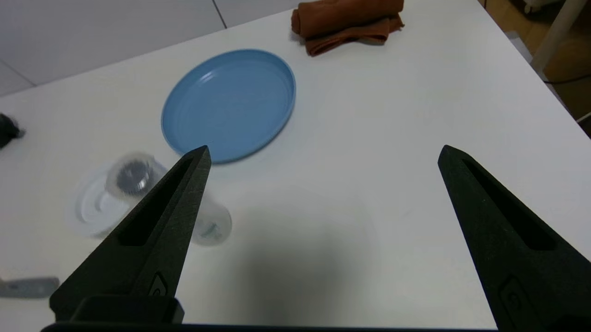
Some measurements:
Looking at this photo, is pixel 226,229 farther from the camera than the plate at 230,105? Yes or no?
No.
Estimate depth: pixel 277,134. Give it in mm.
Approx. 406 millimetres.
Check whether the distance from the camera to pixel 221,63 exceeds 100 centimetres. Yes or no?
No.
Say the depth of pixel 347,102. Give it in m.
Approx. 0.407 metres.
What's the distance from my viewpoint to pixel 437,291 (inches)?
Approx. 10.9 inches.
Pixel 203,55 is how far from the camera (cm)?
Approx. 52.8 centimetres.
